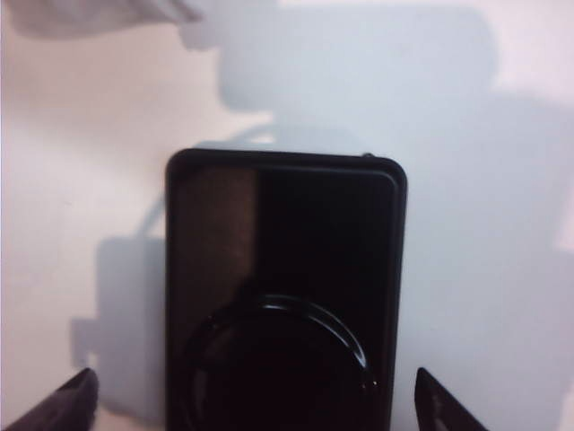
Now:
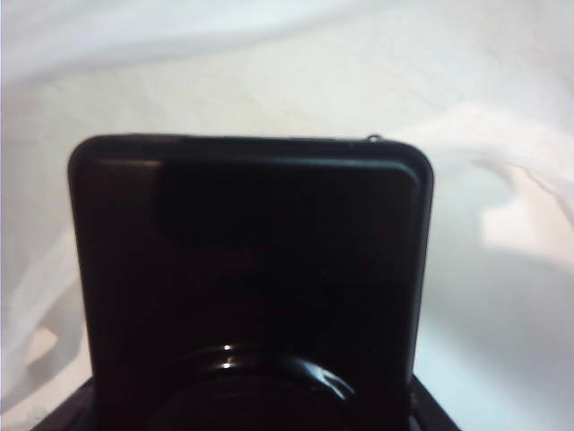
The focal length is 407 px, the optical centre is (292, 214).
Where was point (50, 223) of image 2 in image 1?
out of view
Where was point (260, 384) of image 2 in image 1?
moved
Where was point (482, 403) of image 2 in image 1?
[64, 181]
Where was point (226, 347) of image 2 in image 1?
moved
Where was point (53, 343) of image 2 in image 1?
out of view
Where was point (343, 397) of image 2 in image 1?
moved
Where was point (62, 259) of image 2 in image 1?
out of view
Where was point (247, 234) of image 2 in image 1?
moved
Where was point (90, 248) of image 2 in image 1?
on the gripper
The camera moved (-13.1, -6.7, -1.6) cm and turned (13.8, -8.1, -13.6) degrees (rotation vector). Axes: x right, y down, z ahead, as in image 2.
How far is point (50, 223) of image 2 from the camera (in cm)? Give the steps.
In image 1: out of view, so can't triangulate
Depth ~ 21.5 cm
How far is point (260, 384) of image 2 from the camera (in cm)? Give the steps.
In image 1: it moved, so can't triangulate
Depth ~ 8.0 cm
